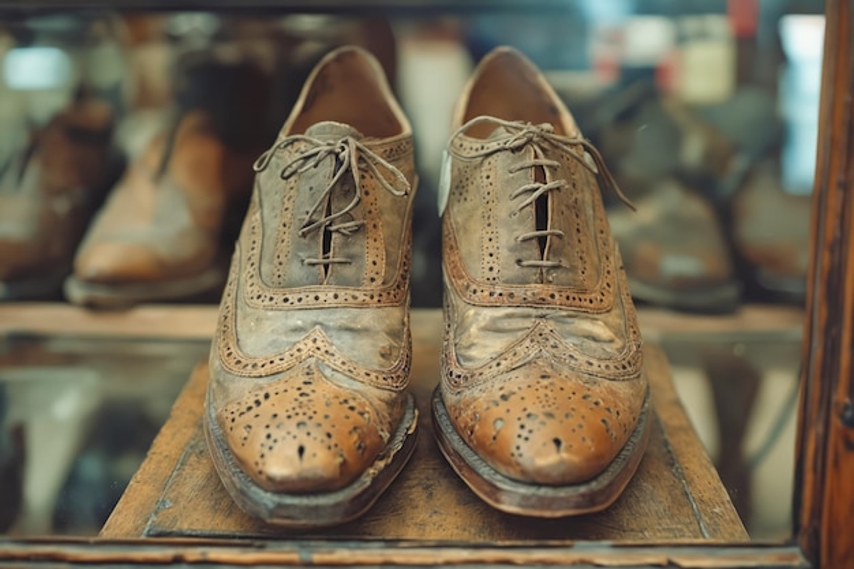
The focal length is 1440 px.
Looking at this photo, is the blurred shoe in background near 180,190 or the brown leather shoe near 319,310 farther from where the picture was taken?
blurred shoe in background
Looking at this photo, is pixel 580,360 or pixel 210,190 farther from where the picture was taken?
pixel 210,190
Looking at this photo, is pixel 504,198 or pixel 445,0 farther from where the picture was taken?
pixel 445,0
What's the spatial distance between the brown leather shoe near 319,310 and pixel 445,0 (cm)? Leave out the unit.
27.0
